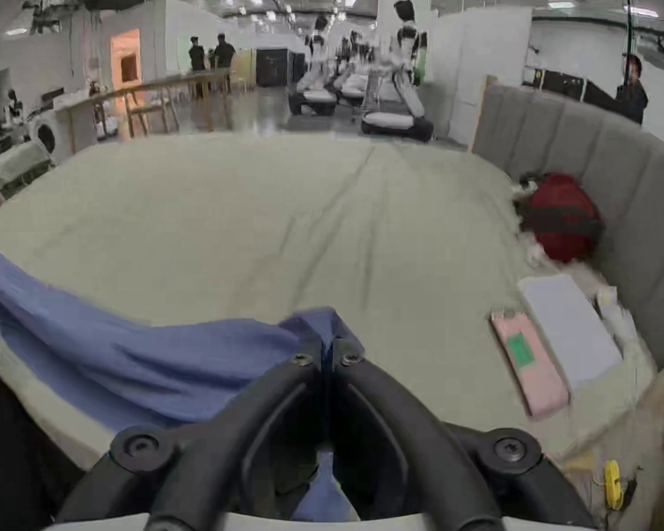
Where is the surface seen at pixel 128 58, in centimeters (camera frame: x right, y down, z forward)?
(-537.0, -515.8, 381.0)

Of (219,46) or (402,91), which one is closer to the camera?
(402,91)

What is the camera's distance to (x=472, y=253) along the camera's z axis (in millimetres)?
440

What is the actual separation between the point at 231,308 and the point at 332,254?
0.177 meters

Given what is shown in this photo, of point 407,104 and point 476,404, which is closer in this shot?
point 476,404

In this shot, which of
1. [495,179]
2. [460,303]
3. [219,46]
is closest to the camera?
[460,303]

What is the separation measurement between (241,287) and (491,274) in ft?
1.323

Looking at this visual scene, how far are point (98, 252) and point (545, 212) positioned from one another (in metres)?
0.922

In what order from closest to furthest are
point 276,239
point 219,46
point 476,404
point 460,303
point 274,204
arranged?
point 476,404, point 460,303, point 276,239, point 274,204, point 219,46

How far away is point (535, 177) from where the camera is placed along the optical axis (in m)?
0.550

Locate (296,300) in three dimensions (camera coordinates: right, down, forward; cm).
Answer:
(-4.6, 4.6, 33.8)

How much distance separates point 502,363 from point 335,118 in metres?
3.771

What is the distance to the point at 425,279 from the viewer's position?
1.263 ft

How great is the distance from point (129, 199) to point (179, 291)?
384mm

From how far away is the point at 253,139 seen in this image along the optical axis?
35.17 inches

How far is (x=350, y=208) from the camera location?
52.8 centimetres

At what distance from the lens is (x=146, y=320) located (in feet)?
0.918

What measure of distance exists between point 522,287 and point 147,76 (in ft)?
25.974

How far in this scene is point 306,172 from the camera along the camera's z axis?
0.658 meters

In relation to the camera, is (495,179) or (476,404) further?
(495,179)

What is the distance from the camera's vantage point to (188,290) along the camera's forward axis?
328mm

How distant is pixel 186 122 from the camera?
3.127 m

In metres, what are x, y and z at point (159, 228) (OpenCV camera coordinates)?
(-0.330, -0.063, 0.426)
